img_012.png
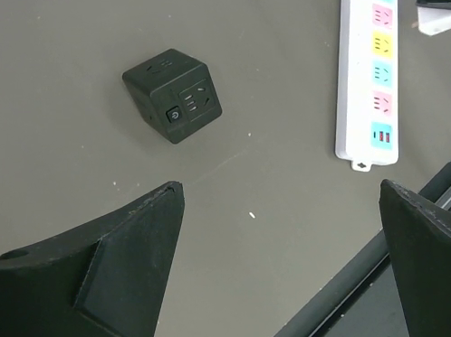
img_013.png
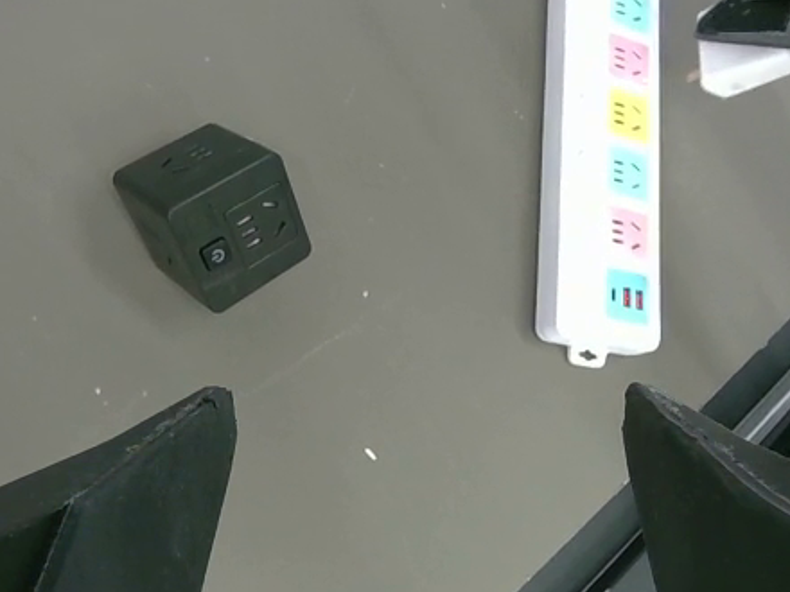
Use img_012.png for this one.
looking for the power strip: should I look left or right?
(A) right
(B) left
A
